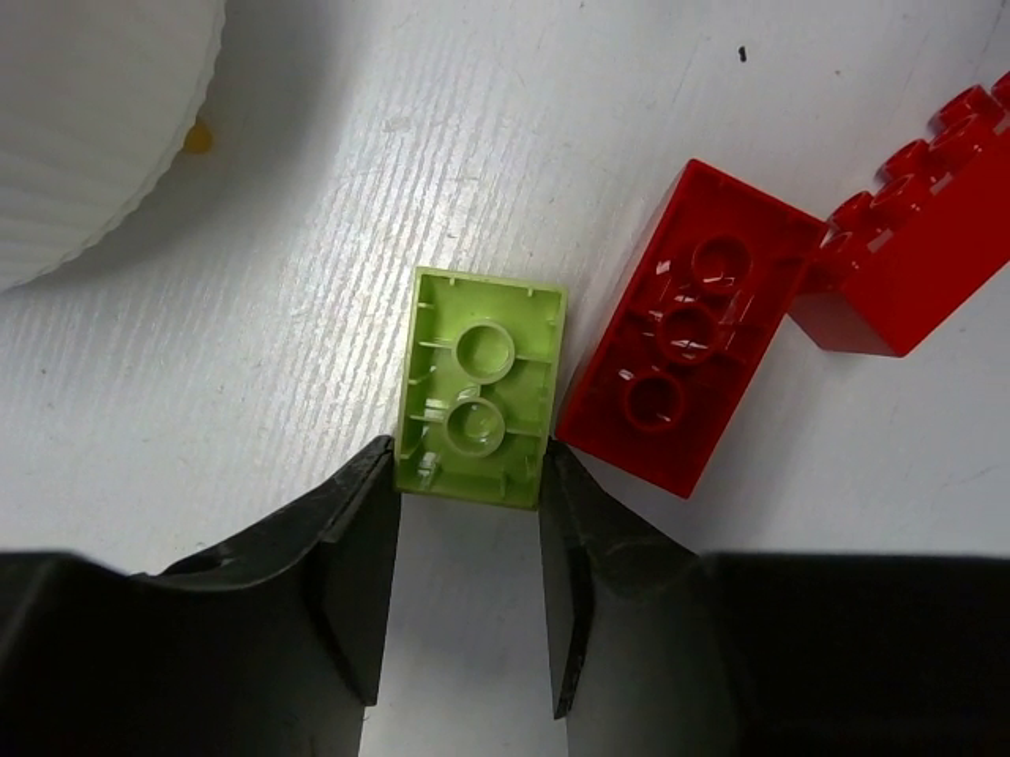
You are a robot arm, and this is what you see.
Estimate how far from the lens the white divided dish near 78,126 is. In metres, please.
It's roughly 0.098 m from the lens.

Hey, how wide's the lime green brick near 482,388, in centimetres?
My estimate is 3.1 cm.

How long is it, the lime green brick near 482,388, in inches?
Looks like 1.9 in.

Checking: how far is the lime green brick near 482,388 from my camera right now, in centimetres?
I'd estimate 13.3 cm.

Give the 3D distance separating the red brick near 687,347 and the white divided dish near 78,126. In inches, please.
Roughly 4.6 in in a straight line.

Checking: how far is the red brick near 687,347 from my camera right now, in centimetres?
That's 13.0 cm.

